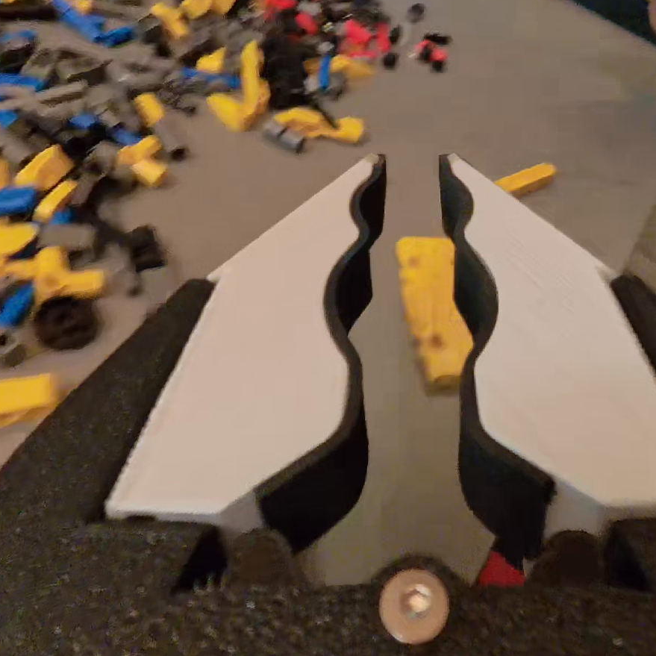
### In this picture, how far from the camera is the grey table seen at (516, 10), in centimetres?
Looks like 36.7 cm.

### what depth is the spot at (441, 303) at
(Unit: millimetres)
Somewhere near 203 mm.

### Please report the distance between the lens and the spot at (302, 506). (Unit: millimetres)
The camera is 75 mm from the spot at (302, 506).

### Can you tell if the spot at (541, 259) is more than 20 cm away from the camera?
no

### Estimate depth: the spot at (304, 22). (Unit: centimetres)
Its depth is about 29.0 cm.

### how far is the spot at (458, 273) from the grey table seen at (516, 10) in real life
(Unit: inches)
The distance is about 13.6 in.

